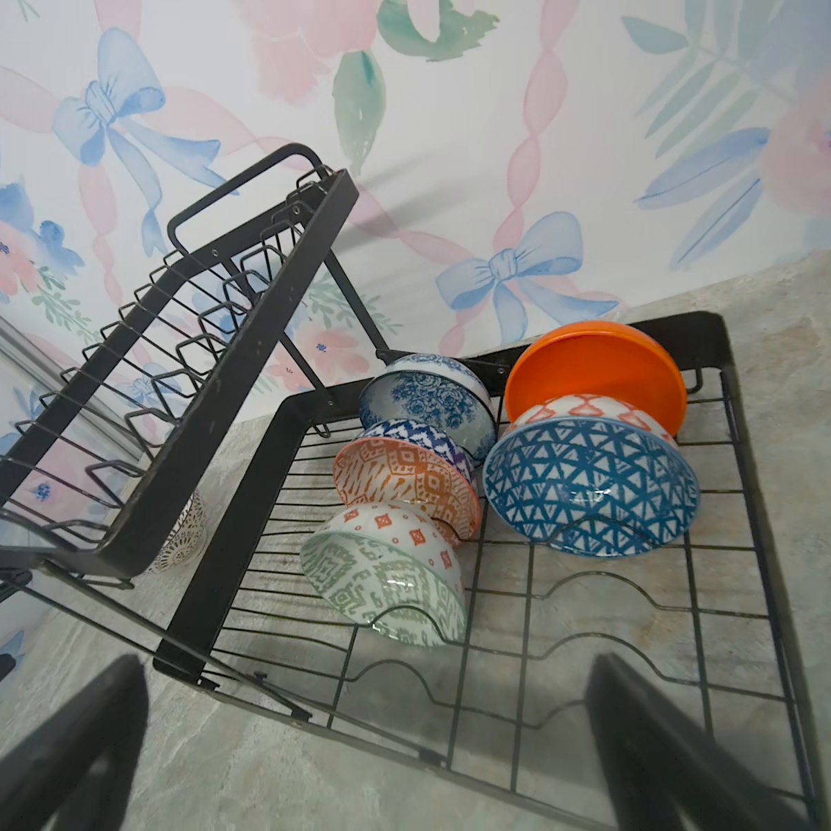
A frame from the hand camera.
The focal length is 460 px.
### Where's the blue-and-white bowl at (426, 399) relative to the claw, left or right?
right

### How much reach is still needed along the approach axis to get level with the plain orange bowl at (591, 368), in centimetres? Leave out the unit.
24.3

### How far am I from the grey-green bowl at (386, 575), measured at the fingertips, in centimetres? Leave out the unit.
27.8

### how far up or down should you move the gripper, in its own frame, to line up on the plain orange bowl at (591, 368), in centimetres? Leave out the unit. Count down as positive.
3.0

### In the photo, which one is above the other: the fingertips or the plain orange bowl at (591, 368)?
the plain orange bowl at (591, 368)

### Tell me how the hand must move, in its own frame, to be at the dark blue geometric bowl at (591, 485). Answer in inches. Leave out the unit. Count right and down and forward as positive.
(6.3, 3.9, 8.2)

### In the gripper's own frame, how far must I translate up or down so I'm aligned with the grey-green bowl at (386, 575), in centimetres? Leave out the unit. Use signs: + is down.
18.0

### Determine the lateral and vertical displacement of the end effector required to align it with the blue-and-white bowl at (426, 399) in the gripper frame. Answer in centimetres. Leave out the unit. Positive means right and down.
(5.2, 7.5)

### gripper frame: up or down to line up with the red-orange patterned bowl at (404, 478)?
down

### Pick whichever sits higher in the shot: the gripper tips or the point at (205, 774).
the gripper tips

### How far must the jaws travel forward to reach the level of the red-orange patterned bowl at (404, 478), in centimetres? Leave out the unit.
21.5

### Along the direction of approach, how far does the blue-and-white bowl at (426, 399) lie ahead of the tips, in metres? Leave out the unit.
0.291

